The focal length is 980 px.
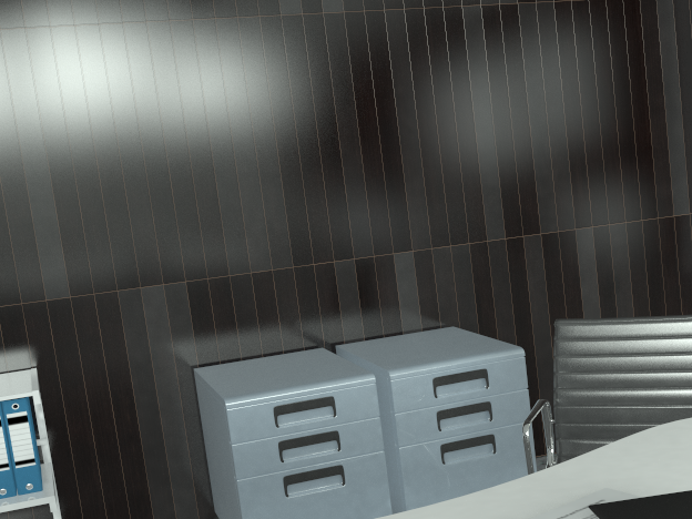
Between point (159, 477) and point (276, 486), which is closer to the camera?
point (276, 486)

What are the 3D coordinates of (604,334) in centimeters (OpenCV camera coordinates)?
(70, 20, 264)

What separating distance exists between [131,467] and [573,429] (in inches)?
61.3

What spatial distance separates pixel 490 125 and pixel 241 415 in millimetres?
1521

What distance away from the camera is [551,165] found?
3792 mm

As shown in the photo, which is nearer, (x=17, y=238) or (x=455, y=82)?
(x=17, y=238)

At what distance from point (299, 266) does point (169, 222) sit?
488mm

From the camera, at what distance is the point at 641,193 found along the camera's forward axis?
12.9 ft

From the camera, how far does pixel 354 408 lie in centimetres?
300

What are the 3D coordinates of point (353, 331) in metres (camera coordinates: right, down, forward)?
(0.03, 0.26, 3.59)

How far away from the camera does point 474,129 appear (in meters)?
3.68

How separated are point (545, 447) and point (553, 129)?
1.25 metres

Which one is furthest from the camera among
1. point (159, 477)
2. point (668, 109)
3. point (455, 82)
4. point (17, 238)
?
point (668, 109)

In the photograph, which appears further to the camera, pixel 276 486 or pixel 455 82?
pixel 455 82

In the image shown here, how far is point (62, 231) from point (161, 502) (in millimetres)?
1003

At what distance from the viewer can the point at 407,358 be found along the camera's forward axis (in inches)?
125

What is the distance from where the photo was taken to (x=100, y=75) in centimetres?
325

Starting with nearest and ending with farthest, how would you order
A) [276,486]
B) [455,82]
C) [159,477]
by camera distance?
[276,486] < [159,477] < [455,82]

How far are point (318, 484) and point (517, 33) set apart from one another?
1849mm

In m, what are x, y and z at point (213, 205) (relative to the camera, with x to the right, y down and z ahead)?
(-0.46, -0.19, 3.39)

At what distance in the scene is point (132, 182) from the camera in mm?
3303

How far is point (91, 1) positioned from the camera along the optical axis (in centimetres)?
324

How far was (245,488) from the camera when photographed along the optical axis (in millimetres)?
2917
